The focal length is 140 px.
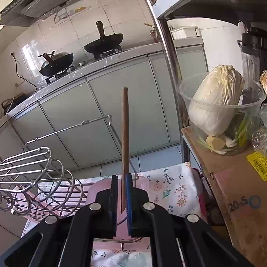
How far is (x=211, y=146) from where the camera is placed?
1.056 ft

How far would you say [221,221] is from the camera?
20.1 centimetres

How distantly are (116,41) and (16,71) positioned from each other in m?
1.20

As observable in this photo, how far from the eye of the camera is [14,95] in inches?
48.05

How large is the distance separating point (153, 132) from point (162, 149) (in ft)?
0.61

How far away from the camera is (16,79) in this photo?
44.82 inches

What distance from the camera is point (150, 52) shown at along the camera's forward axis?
726 mm

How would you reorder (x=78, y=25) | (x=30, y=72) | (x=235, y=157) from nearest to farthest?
1. (x=235, y=157)
2. (x=78, y=25)
3. (x=30, y=72)

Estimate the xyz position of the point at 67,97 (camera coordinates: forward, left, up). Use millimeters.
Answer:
(834, 421, 237)

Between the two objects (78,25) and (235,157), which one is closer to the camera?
(235,157)

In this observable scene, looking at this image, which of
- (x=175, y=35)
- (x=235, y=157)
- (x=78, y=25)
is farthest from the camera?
(x=78, y=25)

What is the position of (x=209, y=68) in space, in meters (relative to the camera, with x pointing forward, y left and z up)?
(0.762, -0.499, 0.424)

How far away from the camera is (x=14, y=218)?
23.84 inches

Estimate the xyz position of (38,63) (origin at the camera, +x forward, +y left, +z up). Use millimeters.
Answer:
(1118, 969, 754)

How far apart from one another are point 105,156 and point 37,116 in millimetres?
621

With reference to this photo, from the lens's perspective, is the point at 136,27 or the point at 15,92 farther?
the point at 15,92

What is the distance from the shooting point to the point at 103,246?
0.688 feet

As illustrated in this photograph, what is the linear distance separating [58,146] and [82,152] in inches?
7.95

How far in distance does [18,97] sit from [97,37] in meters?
0.95

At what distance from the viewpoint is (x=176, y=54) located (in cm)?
34.3

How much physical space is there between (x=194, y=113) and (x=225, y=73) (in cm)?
13.9

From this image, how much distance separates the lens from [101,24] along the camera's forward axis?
59.5 centimetres

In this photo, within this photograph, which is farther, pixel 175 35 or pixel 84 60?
pixel 84 60
